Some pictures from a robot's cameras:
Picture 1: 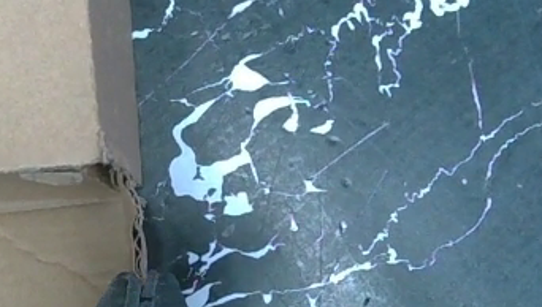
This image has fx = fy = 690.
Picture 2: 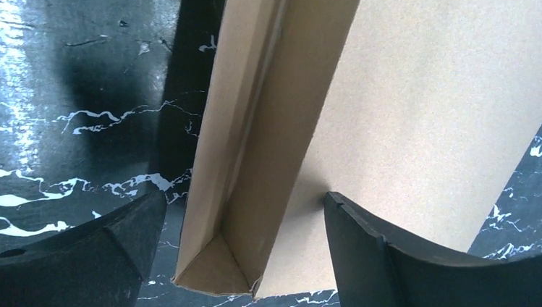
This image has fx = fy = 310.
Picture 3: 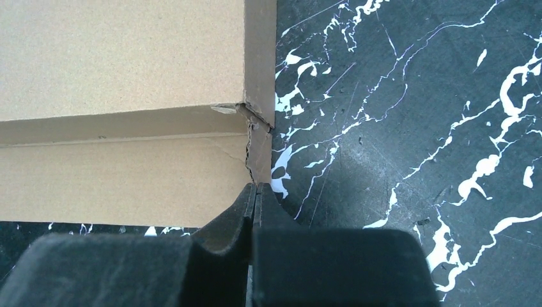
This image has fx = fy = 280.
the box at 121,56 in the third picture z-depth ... 13.3 cm
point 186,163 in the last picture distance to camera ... 18.4 cm
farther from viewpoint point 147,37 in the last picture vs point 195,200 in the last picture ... point 195,200 in the last picture
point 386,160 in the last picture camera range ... 16.2 cm
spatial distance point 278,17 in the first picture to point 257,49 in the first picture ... 1.0 cm
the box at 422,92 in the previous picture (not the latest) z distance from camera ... 15.1 cm
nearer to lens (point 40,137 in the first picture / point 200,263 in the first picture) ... point 40,137 in the first picture
